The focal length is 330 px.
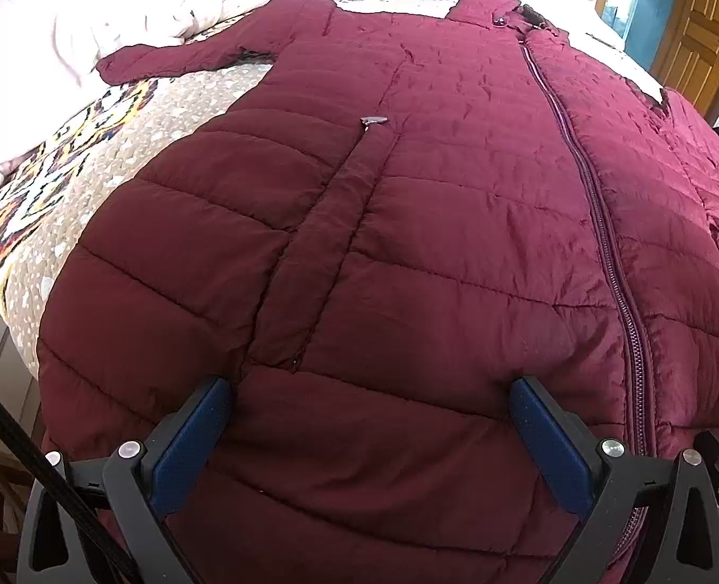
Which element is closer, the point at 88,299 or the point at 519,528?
the point at 519,528

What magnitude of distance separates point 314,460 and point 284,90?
0.216 meters

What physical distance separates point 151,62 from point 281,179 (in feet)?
1.516

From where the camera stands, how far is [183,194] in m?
0.129

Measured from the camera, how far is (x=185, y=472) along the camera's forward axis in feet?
0.223

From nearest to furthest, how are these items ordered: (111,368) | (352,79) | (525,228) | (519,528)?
(519,528)
(111,368)
(525,228)
(352,79)

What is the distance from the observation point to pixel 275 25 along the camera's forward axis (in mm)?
259

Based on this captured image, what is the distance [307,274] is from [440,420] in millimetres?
67

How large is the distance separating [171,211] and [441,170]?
0.129 m

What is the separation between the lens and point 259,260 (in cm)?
11.9

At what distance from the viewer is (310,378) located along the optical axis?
0.102m

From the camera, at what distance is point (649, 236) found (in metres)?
0.126

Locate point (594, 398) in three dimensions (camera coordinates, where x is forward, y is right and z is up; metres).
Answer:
(0.091, 0.083, -0.039)

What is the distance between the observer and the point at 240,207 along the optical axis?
0.423ft

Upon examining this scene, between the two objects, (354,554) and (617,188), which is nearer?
(354,554)

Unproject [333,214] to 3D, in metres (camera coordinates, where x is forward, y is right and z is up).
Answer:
(0.132, -0.011, 0.032)

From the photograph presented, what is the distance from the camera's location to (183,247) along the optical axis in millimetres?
118

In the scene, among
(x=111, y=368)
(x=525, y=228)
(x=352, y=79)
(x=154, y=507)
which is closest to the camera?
(x=154, y=507)

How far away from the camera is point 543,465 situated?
2.86 inches

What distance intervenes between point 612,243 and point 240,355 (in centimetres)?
17.4

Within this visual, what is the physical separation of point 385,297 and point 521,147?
0.135 metres

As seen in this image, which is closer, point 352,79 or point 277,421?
point 277,421

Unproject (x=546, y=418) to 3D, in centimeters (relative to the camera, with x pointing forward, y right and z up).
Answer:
(7.5, 5.1, -3.5)
